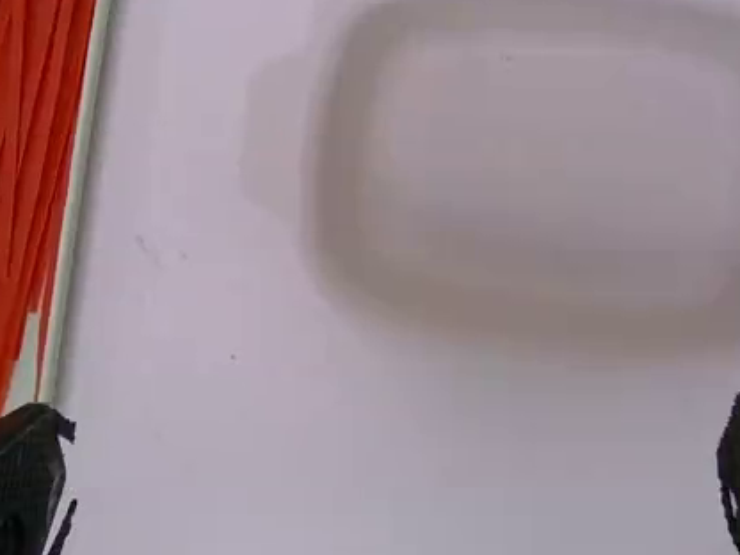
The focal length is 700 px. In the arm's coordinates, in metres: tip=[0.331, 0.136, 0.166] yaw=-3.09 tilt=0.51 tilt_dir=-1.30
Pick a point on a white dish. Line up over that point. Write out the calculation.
White dish: at (570, 157)
Going straight down, the gripper lands at: (453, 285)
Error right in the image ≈ 0.049 m
Error up in the image ≈ 0.053 m
Image right, in the arm's axes = (cos(yaw), sin(yaw)) = (cos(-3.09), sin(-3.09)) = (-0.999, -0.052)
Image up, in the arm's axes = (-sin(yaw), cos(yaw)) = (0.052, -0.999)
Move = error right * image right + error up * image up = 0.049 * (-0.999, -0.052) + 0.053 * (0.052, -0.999) = (-0.046, -0.055) m
Goal = tip + move = (0.331, 0.136) + (-0.046, -0.055) = (0.285, 0.081) m
Length of the move = sqrt((-0.046)^2 + (-0.055)^2) = 0.072 m
Lined up before moving (within 0.02 m)? 0.072 >= 0.02, so no
